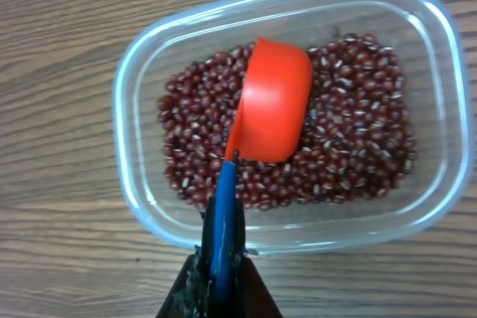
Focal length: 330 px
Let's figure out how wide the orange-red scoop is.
32 mm
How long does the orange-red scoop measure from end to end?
60 mm
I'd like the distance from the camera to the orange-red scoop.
156 mm
